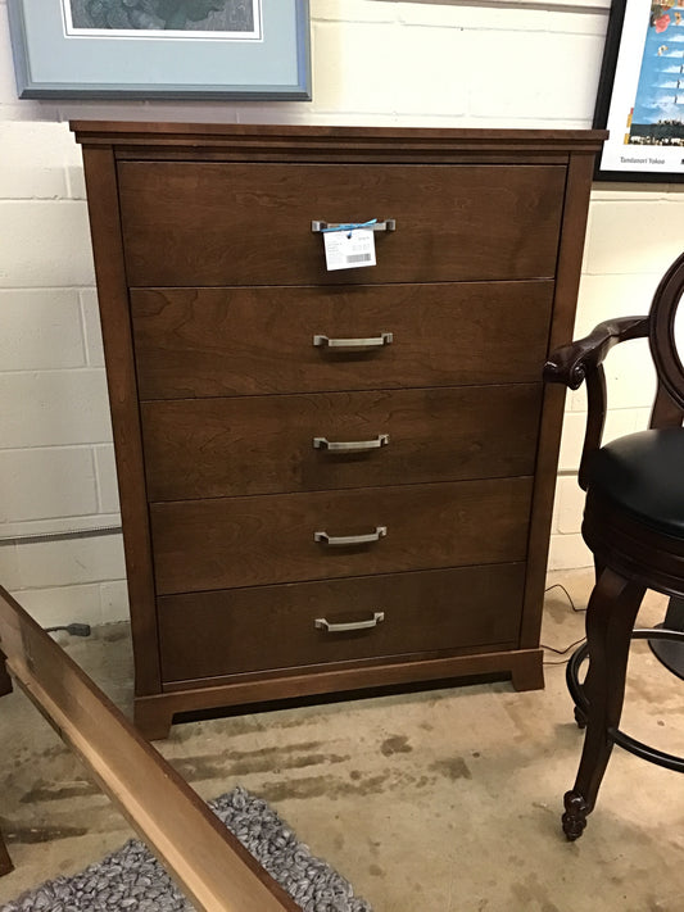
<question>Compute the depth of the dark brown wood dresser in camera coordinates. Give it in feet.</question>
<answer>The camera sees the dark brown wood dresser at a depth of 7.8 feet.</answer>
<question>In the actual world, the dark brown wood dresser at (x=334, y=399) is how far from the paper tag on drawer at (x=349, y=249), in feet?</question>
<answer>From the dark brown wood dresser at (x=334, y=399) to the paper tag on drawer at (x=349, y=249) it is 1.1 feet.</answer>
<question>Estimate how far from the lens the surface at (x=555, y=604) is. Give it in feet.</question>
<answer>Relative to the camera, the surface at (x=555, y=604) sits at a depth of 10.3 feet.</answer>
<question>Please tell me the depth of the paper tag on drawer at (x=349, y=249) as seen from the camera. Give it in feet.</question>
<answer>The range from the camera to the paper tag on drawer at (x=349, y=249) is 7.4 feet.</answer>
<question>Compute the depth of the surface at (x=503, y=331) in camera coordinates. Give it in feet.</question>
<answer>The surface at (x=503, y=331) sits 7.9 feet from the camera.</answer>
